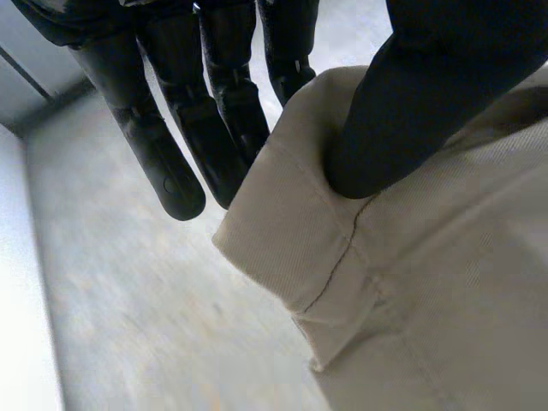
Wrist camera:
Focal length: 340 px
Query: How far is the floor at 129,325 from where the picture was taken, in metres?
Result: approx. 0.609 metres
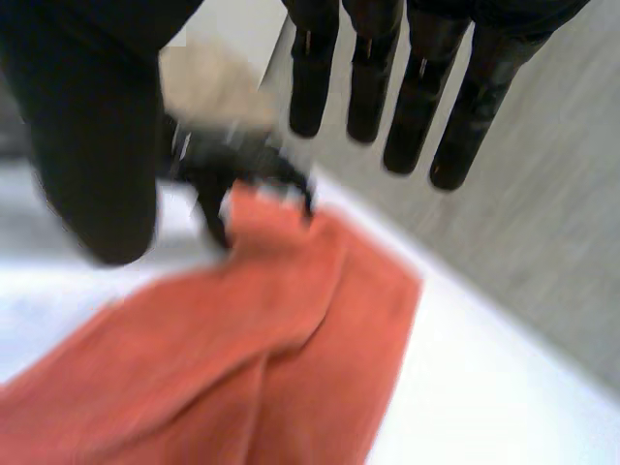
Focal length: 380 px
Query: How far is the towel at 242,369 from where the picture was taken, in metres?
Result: approx. 0.335 metres
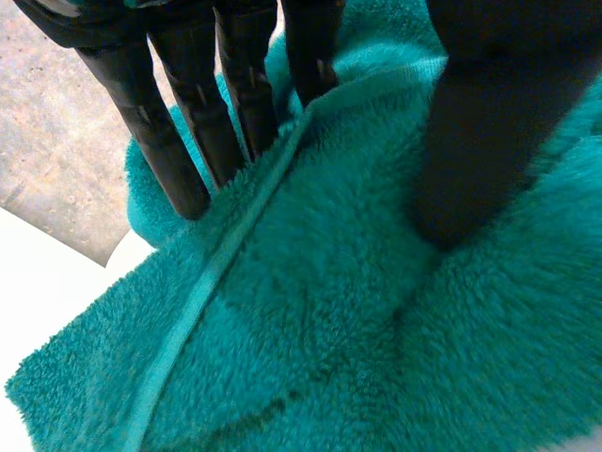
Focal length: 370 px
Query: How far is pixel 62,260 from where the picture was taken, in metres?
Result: approx. 0.469 metres
